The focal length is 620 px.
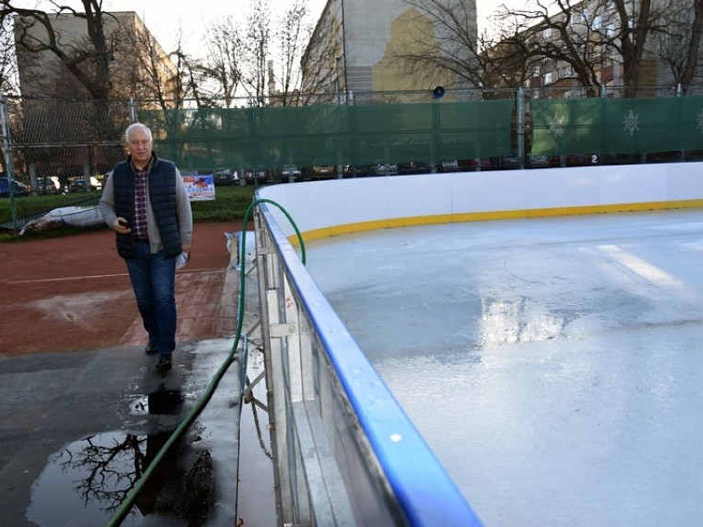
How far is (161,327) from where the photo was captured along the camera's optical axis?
4.11 m

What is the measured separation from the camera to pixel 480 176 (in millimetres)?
13278

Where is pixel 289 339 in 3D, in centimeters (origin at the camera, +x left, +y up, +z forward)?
(18, -22, 179)

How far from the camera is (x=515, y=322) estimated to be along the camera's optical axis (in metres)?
5.41

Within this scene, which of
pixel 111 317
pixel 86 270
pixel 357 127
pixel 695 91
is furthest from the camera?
pixel 695 91

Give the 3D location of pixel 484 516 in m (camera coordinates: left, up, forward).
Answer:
(-0.52, -0.99, 2.46)

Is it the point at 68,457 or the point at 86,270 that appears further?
the point at 86,270

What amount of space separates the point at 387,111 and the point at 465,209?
11.1ft

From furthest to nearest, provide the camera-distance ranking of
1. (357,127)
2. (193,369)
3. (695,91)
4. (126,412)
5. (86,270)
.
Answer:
(695,91) → (357,127) → (86,270) → (193,369) → (126,412)

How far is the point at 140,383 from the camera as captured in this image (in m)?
3.86

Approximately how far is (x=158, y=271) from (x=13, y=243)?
32.7ft

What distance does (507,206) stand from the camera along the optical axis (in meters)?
13.3

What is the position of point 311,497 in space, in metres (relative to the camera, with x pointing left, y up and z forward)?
(0.08, -0.48, 1.29)

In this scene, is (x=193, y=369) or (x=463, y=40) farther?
(x=463, y=40)

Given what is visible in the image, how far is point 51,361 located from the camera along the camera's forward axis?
14.4ft

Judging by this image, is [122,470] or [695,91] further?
[695,91]

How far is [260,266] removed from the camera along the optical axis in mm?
3855

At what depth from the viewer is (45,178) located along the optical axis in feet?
41.2

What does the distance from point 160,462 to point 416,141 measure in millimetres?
13001

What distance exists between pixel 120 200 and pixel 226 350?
1.28 m

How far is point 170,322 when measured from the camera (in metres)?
4.14

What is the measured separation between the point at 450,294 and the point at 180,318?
2.73 m

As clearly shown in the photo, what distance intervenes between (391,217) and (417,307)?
660cm
